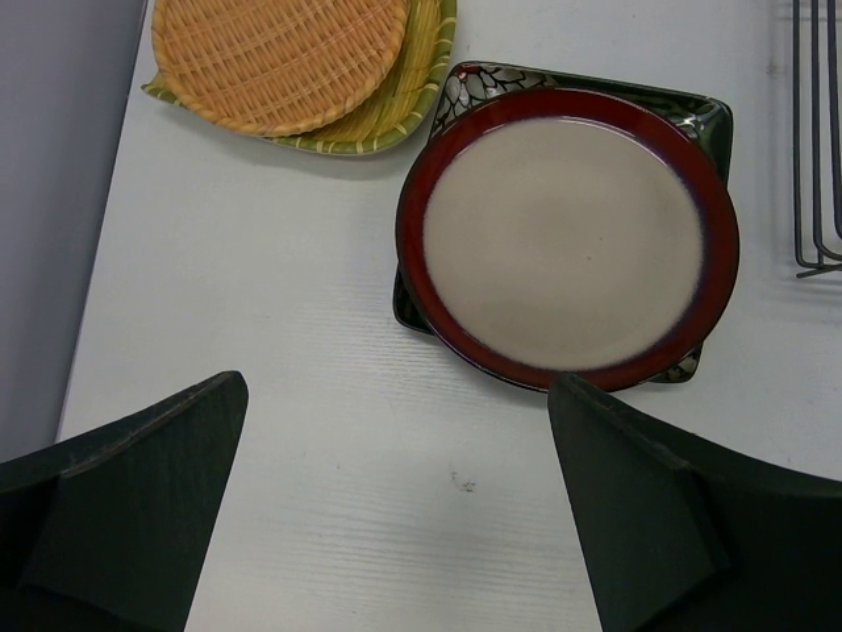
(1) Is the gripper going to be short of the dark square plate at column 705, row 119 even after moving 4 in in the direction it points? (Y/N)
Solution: Y
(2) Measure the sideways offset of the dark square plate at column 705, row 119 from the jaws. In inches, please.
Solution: 7.5 in to the right
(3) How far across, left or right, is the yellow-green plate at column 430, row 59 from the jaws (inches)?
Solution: 0.6 in to the right
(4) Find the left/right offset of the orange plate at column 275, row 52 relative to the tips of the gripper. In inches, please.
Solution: 3.7 in to the left
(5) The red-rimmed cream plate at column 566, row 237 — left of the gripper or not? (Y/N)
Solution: N
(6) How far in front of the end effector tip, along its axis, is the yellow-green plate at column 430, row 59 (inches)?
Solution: 11.0 in
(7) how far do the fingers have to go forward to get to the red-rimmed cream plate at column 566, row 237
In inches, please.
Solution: 6.5 in
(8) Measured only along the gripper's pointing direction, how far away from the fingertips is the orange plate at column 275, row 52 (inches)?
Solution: 11.5 in
